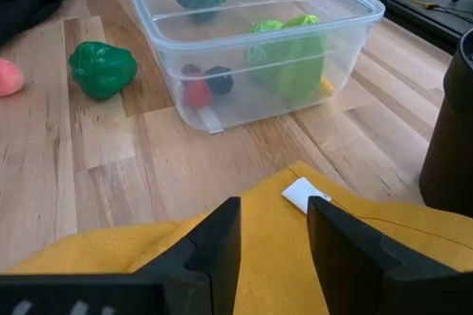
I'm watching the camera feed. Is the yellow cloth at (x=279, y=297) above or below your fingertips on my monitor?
below

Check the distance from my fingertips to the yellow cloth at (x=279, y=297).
approx. 7.4 cm

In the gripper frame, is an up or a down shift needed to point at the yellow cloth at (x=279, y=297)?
down

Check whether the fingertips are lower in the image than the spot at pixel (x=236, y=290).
no

